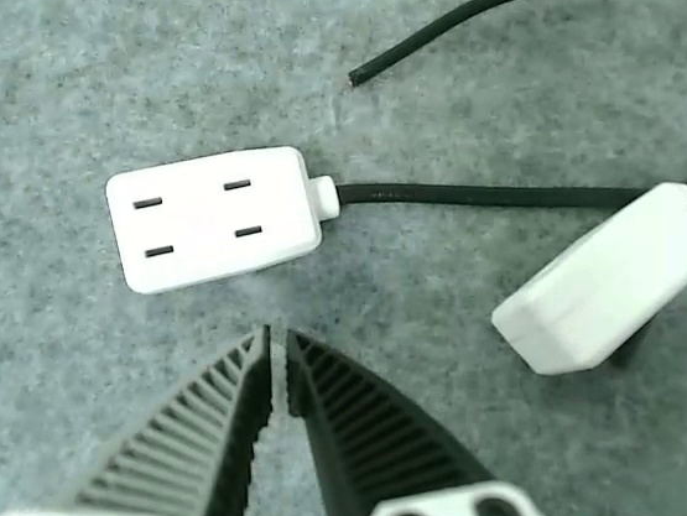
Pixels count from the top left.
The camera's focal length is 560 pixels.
[request] Is the white outlet socket at pixel (x=212, y=218) out past 7.4 cm from the camera?
[reply] Yes
[request] i need the depth for pixel (x=317, y=303)
[reply] ~16 cm
[request] i need the depth for pixel (x=128, y=27)
[reply] ~17 cm
[request] What is the depth value of pixel (x=25, y=390)?
[reply] ~16 cm
